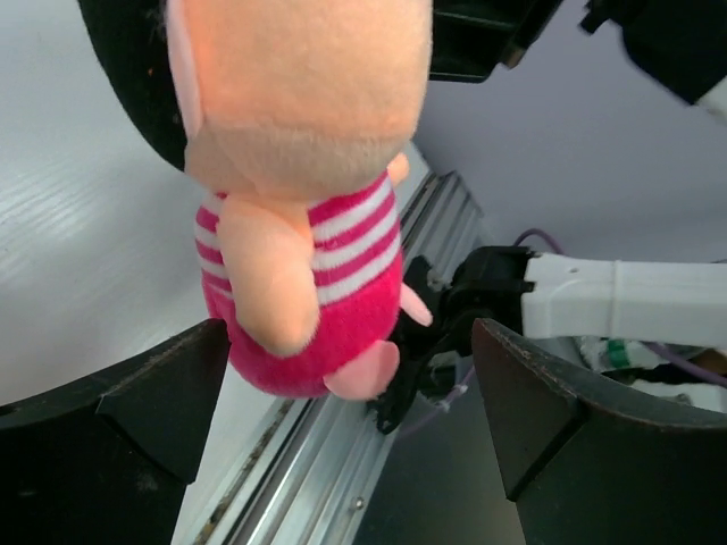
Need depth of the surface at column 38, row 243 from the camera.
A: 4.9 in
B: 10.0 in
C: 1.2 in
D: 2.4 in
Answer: B
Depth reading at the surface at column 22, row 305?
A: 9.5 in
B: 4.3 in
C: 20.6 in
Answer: A
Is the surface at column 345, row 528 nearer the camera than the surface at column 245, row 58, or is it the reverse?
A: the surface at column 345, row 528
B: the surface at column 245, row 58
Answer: B
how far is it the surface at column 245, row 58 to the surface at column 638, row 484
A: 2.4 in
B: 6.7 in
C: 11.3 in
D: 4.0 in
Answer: D
